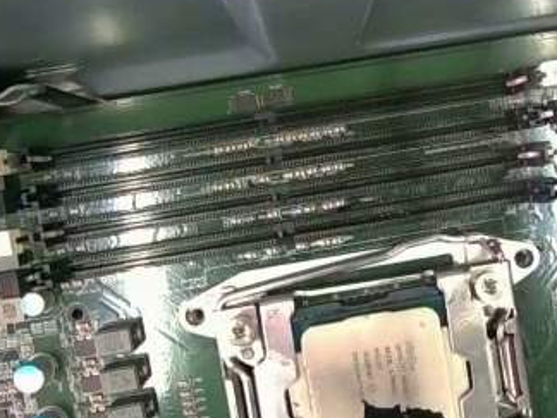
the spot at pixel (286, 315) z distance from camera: 19 centimeters.
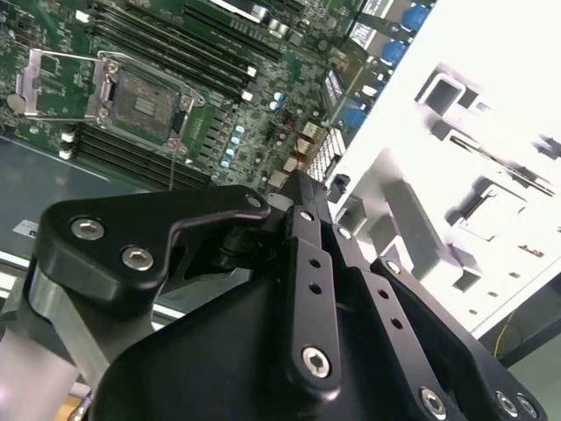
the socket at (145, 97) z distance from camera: 33 centimeters.
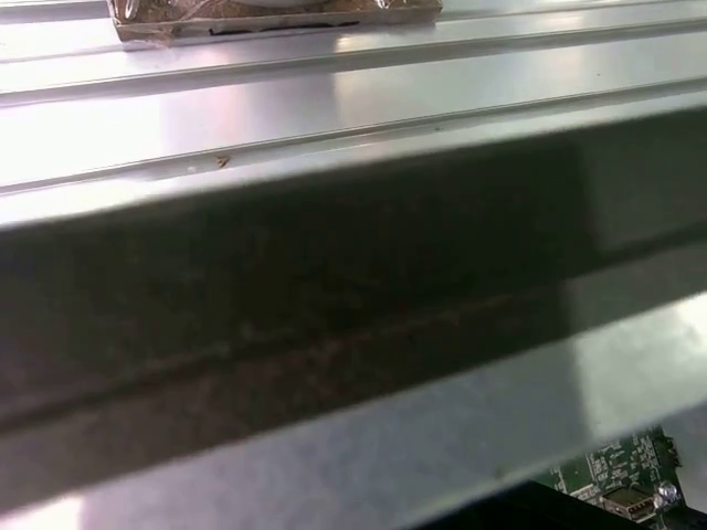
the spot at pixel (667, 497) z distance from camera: 20 centimeters.
